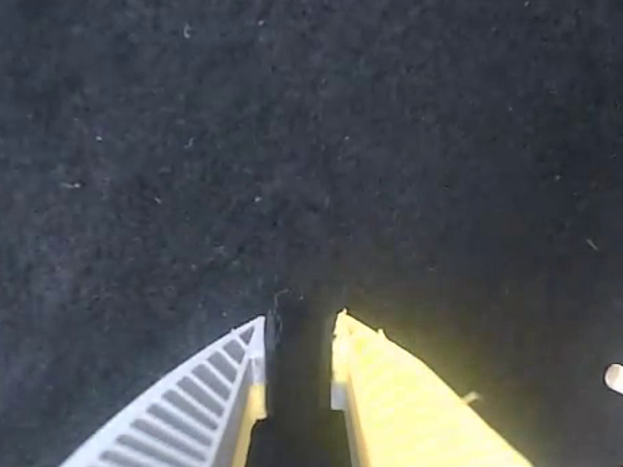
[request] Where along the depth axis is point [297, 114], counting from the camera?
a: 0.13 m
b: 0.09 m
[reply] a
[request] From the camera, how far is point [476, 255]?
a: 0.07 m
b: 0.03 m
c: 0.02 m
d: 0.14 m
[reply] d
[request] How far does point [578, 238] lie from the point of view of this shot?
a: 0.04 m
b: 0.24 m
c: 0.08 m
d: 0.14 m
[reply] d
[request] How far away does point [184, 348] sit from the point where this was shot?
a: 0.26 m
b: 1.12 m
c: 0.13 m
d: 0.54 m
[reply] c
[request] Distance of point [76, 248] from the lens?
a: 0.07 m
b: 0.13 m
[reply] b
